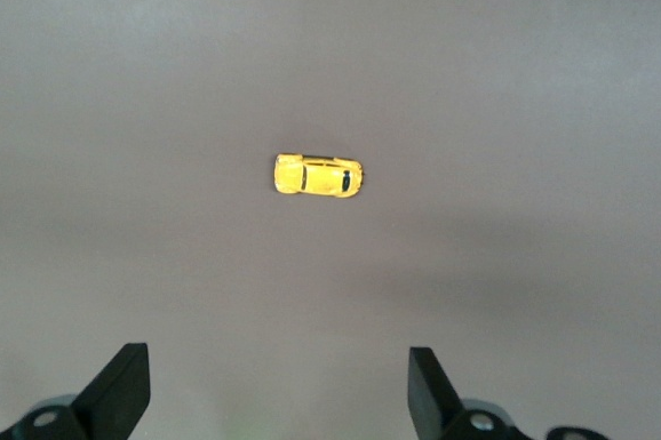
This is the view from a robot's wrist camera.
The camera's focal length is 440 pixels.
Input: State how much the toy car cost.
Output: Can't tell from the photo.
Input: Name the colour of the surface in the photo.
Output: Grey
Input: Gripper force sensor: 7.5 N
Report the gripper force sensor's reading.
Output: The gripper force sensor reads 7.5 N.
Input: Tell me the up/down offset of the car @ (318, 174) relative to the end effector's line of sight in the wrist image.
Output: 1.7 inches up.
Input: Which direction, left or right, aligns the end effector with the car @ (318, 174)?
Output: Right.
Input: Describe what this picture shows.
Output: A small yellow toy car sits on a plain grey surface, with two dark gripper fingers visible at the bottom of the view.
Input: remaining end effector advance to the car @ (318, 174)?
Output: Approx. 14.3 inches.
